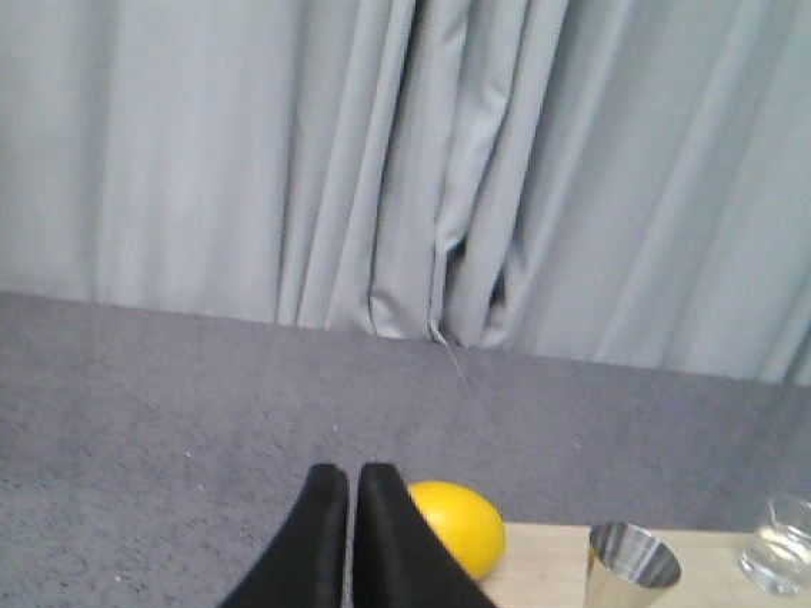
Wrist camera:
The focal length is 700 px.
how much further forward from the fingertips to the jigger
Round it.
0.22 metres
Is the gripper more to the left than the jigger is? Yes or no?
yes
State the up/down offset of the jigger from the gripper's pointing line in the end effector's frame. Round it.
down: 0.20 metres
